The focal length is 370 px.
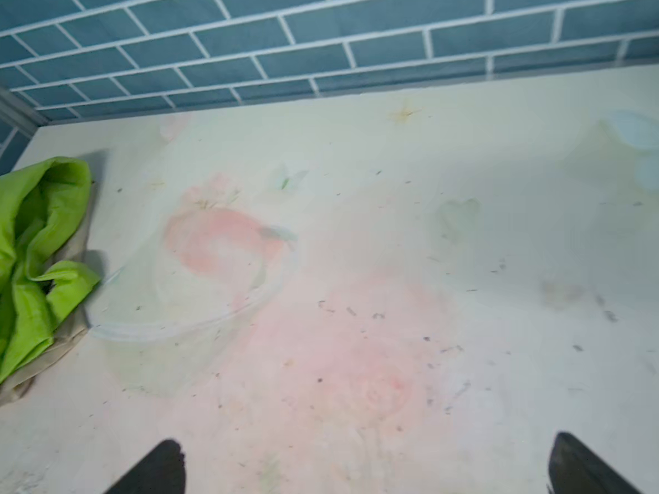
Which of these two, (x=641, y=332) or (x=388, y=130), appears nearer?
(x=641, y=332)

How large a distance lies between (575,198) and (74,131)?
28.58 inches

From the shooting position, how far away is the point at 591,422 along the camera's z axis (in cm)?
23.8

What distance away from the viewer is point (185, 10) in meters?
0.448

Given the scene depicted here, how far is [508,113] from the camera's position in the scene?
36.1 centimetres

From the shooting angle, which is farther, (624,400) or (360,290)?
(360,290)

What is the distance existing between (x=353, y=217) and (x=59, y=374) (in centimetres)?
35.6

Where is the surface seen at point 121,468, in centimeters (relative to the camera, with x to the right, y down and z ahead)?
(-18.4, 18.4, 35.4)

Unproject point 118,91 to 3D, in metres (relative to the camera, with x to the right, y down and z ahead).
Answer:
(-0.320, -0.225, 0.598)

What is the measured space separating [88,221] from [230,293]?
26.6 cm

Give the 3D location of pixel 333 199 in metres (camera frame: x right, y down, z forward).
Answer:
(0.007, -0.046, 0.393)

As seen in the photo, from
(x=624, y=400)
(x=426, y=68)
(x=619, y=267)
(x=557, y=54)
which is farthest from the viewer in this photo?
(x=426, y=68)

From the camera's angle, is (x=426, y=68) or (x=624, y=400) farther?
(x=426, y=68)

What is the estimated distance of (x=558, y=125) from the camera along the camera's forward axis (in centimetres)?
33.5

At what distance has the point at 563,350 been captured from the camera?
261mm

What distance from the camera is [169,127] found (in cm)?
55.5

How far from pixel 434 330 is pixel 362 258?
0.296 ft

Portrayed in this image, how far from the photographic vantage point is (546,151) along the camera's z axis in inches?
12.94

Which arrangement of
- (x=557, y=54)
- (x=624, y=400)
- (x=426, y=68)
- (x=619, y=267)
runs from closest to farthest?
(x=624, y=400) → (x=619, y=267) → (x=557, y=54) → (x=426, y=68)

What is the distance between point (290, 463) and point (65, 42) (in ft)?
1.909

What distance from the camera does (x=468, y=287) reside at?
0.304m

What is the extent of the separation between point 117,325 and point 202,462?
0.598 feet

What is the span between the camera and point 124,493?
0.259 ft
